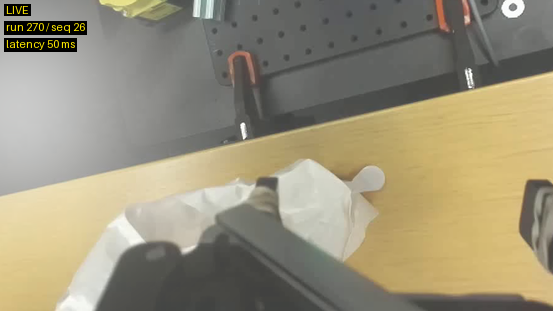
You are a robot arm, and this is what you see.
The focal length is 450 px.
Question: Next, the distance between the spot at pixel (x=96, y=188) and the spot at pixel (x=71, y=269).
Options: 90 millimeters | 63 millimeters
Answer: 90 millimeters

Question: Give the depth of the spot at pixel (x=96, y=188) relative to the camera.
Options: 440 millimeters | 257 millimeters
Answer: 440 millimeters

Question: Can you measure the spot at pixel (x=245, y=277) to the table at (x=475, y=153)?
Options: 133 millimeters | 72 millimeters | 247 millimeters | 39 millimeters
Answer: 247 millimeters

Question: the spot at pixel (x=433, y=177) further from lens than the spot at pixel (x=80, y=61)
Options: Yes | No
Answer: No

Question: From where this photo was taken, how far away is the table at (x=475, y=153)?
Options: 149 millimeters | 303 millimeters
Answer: 303 millimeters

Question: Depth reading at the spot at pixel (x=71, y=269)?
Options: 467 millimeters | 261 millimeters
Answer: 467 millimeters

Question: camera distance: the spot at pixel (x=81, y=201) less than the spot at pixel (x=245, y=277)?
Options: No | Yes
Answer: No

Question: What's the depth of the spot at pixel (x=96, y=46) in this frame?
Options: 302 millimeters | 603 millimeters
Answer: 603 millimeters

